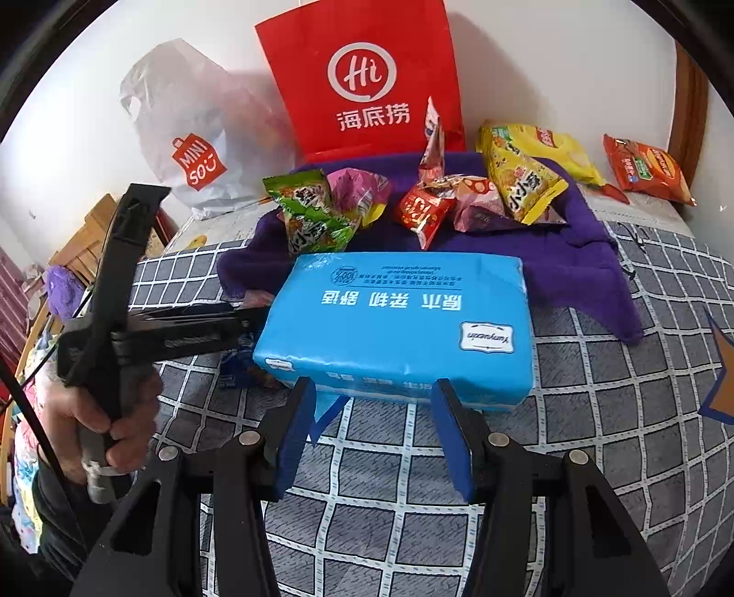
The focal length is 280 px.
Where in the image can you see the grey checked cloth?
(619, 413)

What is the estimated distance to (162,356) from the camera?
12.3 centimetres

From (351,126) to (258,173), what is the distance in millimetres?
155

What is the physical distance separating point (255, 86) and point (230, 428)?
1.593 ft

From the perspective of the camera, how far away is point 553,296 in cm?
17.9

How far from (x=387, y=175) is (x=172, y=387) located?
34.5 centimetres

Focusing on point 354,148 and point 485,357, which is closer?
point 485,357

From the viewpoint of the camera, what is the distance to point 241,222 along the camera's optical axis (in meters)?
0.37

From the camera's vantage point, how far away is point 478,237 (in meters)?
0.24

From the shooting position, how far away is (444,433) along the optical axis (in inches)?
3.70

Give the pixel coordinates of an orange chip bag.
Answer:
(647, 169)

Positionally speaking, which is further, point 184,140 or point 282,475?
point 184,140

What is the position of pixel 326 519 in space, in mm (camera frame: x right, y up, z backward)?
(-27, -123, -135)

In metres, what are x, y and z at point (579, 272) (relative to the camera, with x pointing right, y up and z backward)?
(0.147, 0.028, -0.160)

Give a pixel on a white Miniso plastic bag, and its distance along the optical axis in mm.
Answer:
(192, 152), 311 mm

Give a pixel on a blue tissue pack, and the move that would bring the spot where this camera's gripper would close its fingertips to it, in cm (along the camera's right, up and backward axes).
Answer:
(399,326), offset (1.2, 2.9, -1.3)

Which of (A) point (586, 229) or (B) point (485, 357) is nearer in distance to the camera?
(B) point (485, 357)

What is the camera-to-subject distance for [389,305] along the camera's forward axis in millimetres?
150

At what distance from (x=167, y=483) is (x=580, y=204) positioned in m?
0.34

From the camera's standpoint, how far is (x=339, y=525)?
0.13 metres

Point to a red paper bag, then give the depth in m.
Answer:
(367, 77), 0.252 m

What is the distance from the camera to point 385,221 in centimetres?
27.9
